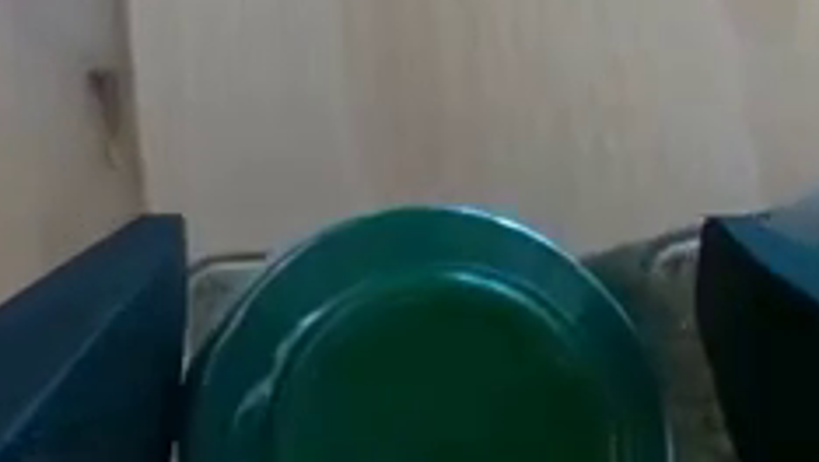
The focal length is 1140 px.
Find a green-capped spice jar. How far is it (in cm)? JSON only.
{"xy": [428, 446], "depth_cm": 9.1}
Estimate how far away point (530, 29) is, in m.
0.23
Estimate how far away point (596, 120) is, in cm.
22.7
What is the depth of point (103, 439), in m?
0.08
